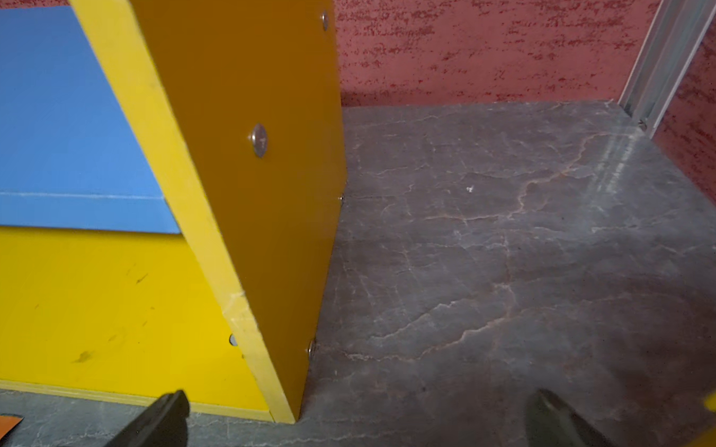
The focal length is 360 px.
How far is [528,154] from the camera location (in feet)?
1.116

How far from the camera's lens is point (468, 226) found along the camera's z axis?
0.278 m

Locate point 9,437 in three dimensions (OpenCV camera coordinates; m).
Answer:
(-0.184, 0.105, 0.187)

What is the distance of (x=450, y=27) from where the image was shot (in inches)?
15.35

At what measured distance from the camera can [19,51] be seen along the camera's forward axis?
7.09 inches

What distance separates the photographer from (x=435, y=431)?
0.182 metres

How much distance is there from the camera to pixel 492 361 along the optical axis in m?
0.206

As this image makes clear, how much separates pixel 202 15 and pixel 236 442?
0.592 ft

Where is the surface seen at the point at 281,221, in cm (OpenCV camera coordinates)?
(-3.2, -0.1, 14.7)

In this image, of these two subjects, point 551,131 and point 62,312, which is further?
point 551,131

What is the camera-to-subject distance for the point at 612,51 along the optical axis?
399 mm

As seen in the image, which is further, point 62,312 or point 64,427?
point 62,312

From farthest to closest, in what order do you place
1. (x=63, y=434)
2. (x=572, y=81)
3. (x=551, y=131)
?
(x=572, y=81), (x=551, y=131), (x=63, y=434)

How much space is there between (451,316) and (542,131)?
0.238 m

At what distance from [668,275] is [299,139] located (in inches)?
9.95

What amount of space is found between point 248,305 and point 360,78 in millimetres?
368

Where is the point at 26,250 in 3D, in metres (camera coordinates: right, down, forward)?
(-0.254, 0.019, 0.266)

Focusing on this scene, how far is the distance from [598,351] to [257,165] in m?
0.210

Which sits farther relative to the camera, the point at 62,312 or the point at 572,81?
the point at 572,81

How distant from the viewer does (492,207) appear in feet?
0.960

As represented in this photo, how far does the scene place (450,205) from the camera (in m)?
0.296

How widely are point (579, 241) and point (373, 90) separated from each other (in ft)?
0.923

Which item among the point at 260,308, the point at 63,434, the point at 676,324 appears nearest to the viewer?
the point at 260,308
